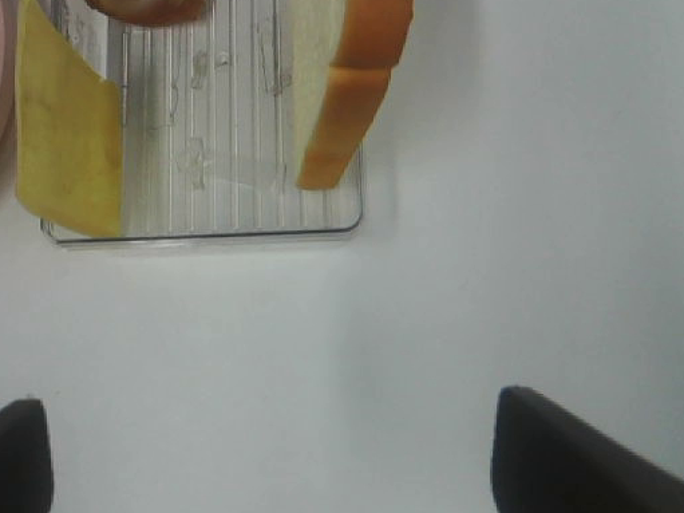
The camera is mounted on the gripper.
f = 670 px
[request] Side offset from my fingertips to the bread located at column 352, row 15 in centimeters?
[reply] 2.7 centimeters right.
[request] Please report the up or down distance, in the wrist camera image, between the gripper's pointing line and the bread located at column 352, row 15. Answer in centimeters.
[reply] 7.0 centimeters up.
[request] How much more must the gripper move forward for its fingers to be level with the bread located at column 352, row 15 in centimeters?
[reply] 10.5 centimeters.
